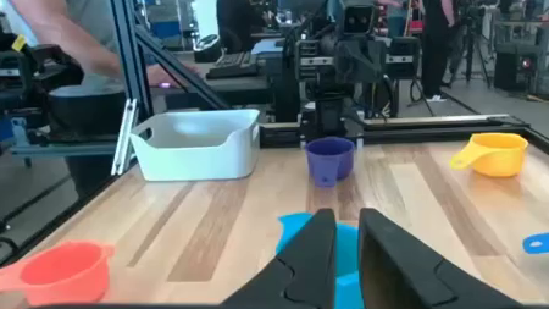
Ignoring the half of the frame that the yellow cup near 493,150 is in, which half remains to look at, right or left?
Left
To tow the red-orange measuring cup near 65,286 over to the yellow cup near 493,150, which way should the robot drag it, right or left?
Right
Advising a photographer using on-camera flash on two matching objects: which risks being overexposed, the red-orange measuring cup near 65,286 or the yellow cup near 493,150?
The red-orange measuring cup
Rejecting the object shown lower in the frame, which of the yellow cup near 493,150 or the red-orange measuring cup near 65,286 would be chosen?
The yellow cup
If a depth cutoff kept only the closer of the red-orange measuring cup near 65,286 and the yellow cup near 493,150, would the red-orange measuring cup near 65,286 be kept?
Yes
